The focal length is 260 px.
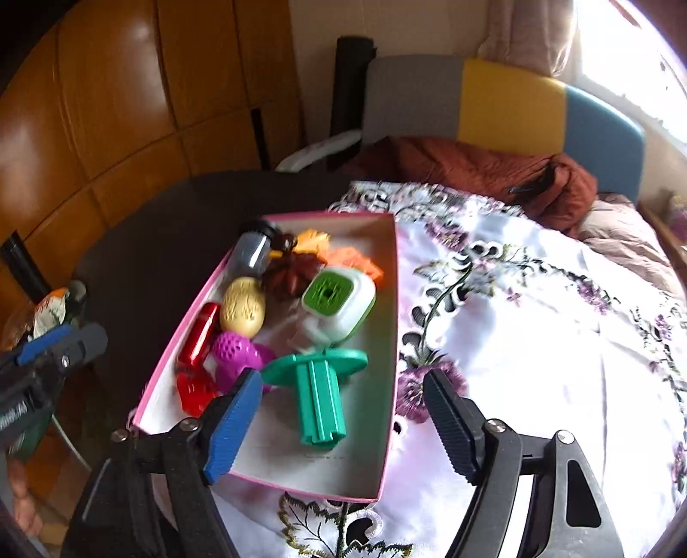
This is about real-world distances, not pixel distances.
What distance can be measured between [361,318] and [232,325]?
0.109 m

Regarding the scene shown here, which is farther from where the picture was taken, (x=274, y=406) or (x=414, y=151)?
(x=414, y=151)

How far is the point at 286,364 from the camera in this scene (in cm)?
17.0

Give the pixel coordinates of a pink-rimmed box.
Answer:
(391,301)

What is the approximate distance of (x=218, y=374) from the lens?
18.8 centimetres

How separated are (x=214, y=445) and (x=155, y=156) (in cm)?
103.8

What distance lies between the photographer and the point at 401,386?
19.5cm

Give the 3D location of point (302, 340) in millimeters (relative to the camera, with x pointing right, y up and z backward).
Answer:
(-30, -31, -202)

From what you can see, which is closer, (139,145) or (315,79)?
(139,145)

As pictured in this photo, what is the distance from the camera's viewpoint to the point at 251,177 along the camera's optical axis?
572 mm

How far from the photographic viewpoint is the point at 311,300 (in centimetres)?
20.4

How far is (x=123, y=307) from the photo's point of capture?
0.963 feet

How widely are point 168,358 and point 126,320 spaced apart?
166mm

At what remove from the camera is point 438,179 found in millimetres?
555

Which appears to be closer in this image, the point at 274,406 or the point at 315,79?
the point at 274,406

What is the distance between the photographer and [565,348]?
0.194m

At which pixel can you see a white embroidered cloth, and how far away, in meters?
[537,344], 0.202 meters

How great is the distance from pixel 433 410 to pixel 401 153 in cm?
74.8

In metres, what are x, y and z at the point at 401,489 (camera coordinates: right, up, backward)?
(0.040, -0.126, -0.139)
